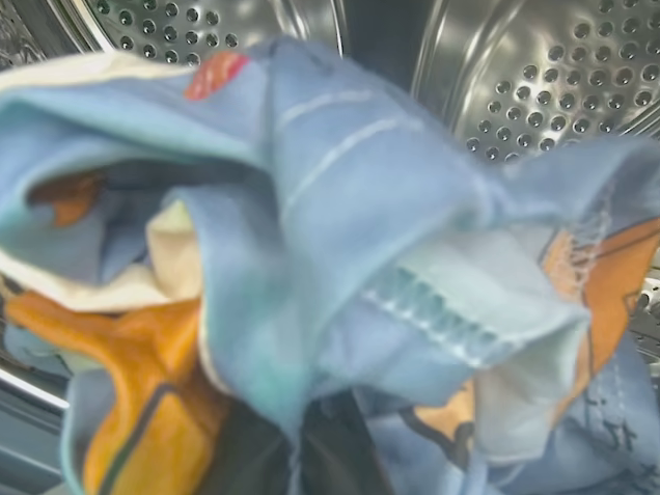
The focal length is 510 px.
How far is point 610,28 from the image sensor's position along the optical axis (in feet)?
1.031

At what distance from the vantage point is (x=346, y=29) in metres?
0.315

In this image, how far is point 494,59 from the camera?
1.100 ft

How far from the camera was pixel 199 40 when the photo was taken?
33.6cm

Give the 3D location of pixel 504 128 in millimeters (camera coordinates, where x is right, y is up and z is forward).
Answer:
(117, 80, 353)

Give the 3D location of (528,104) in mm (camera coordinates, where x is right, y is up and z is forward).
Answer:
(129, 94, 342)

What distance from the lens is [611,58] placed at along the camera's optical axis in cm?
31.9

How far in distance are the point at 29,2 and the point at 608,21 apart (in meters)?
0.357

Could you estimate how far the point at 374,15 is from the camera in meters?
0.309

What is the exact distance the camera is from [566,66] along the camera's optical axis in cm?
32.9

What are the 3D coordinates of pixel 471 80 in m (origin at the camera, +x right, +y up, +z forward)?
(0.092, 0.109, 0.341)

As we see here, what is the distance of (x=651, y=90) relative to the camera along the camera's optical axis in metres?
0.314

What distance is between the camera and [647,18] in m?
0.305
